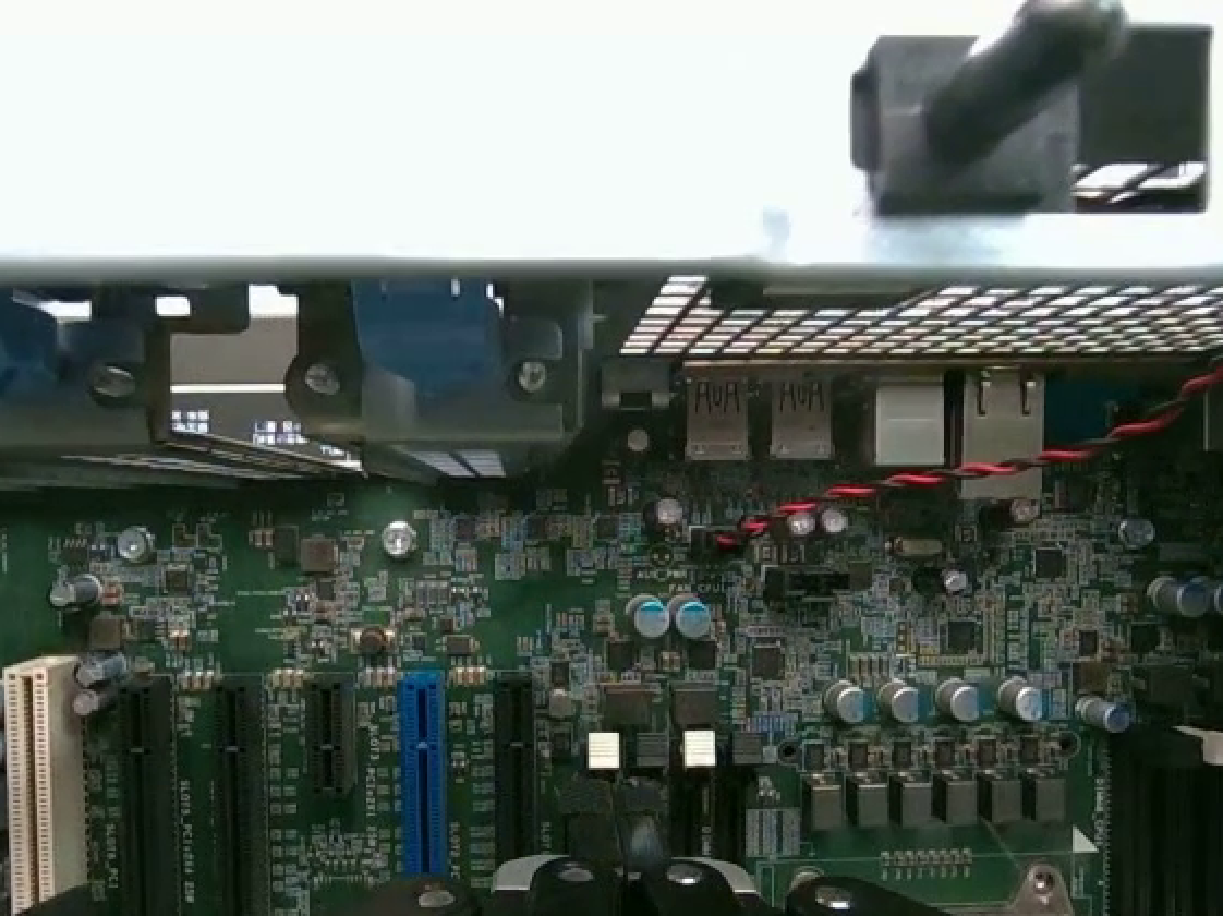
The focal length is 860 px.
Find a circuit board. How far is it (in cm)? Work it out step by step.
Location: (271, 611)
Edges: (87, 739), (1109, 671)
Apparent size = √((1109 − 87)² + (739 − 671)²) = 1024 px
Physical size ≈ 23.9 cm
Distance = focal length × physical size ÷ apparent size = 860 × 23.9 ÷ 1024 = 20.1 cm
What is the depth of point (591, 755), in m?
0.180
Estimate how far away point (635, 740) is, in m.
0.193
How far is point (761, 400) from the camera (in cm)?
18.7
